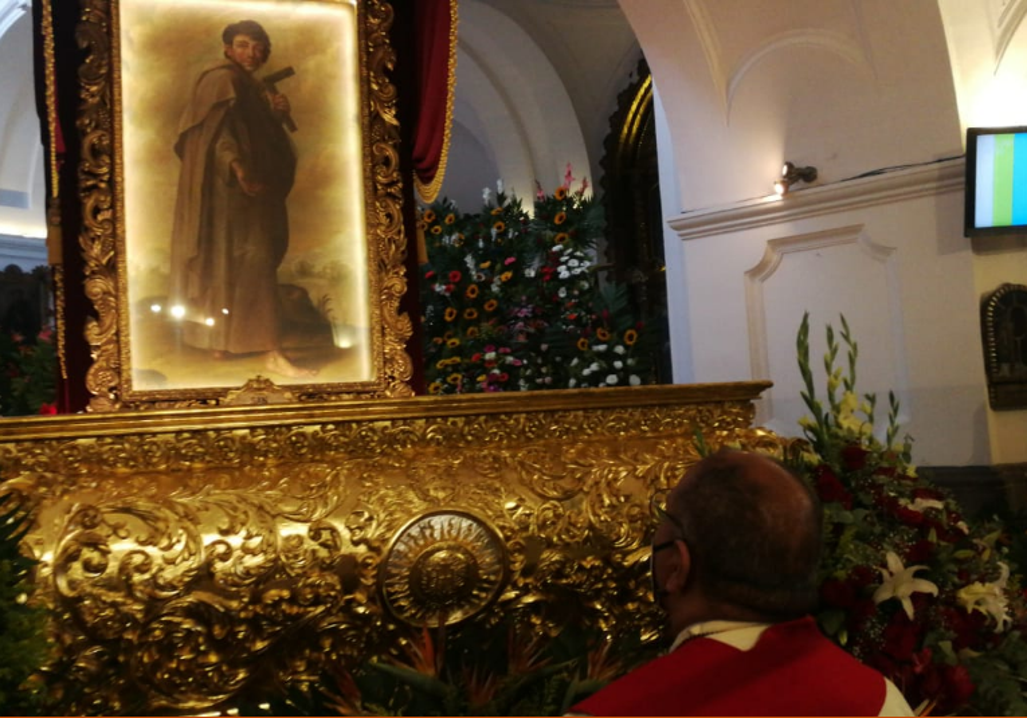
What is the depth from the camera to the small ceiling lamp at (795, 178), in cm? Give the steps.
Edge pixels: (774, 187), (816, 168)
True size across the view ~ 23.8 cm
Size in the image = sqrt((816 - 774)**2 + (187 - 168)**2) = 46 px
Focal length ~ 970 px
Distance from the camera = focal length * true size / size in the image = 970 * 23.8 / 46 = 501.9 cm
